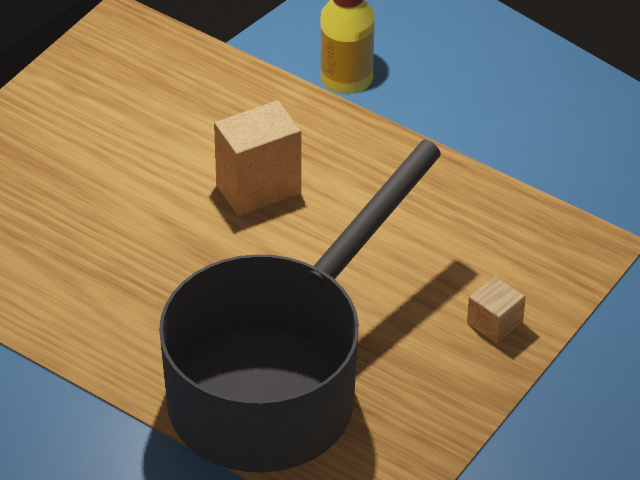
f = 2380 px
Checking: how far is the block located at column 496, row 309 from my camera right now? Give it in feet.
Approx. 7.0 feet.

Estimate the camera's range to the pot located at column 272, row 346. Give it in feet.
Approx. 7.0 feet.

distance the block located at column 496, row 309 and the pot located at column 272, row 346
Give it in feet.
Approx. 0.7 feet.

